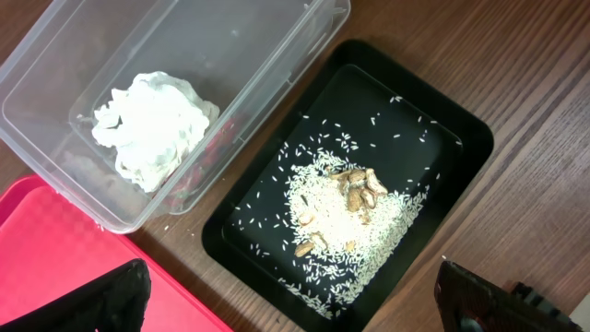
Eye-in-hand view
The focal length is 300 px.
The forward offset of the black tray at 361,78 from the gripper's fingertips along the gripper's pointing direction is 0.276 m.
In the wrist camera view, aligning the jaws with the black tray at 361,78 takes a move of 0.077 m to the right and 0.020 m up.
